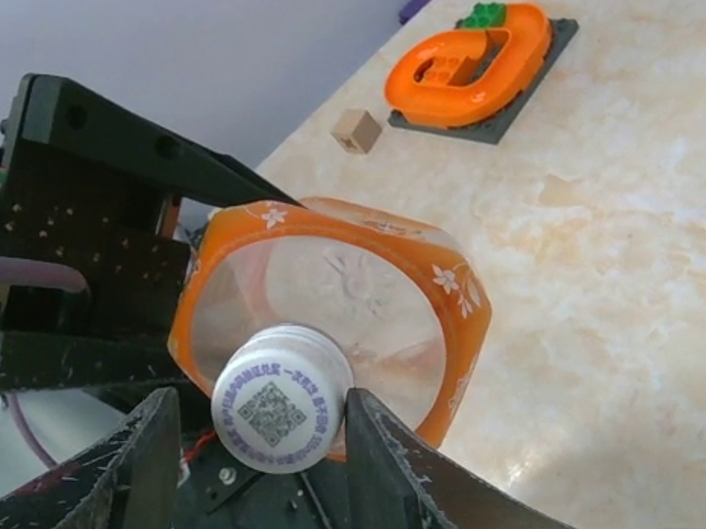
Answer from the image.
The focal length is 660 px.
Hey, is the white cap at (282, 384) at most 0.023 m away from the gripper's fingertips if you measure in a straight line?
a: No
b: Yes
b
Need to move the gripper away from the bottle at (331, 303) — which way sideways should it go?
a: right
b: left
b
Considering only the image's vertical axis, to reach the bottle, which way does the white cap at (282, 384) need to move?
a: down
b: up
b
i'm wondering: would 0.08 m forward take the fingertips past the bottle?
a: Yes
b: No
a
